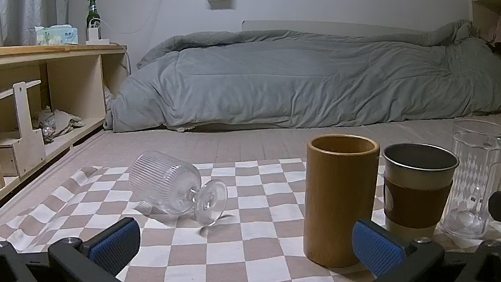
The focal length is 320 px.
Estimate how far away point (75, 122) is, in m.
1.029
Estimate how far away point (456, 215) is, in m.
0.329
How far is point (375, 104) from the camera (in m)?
1.218
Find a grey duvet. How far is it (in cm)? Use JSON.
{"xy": [279, 78], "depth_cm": 120.3}
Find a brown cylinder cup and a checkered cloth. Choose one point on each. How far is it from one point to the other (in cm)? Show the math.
Brown cylinder cup: pixel (341, 162), depth: about 27.7 cm
Checkered cloth: pixel (243, 261), depth: about 32.3 cm
Gap across the image: about 13.8 cm
Depth gap = 32.3 - 27.7 = 4.6 cm
Distance = sqrt(gap across the image^2 + depth gap^2) = sqrt(13.8^2 + 4.6^2) = 14.5 cm
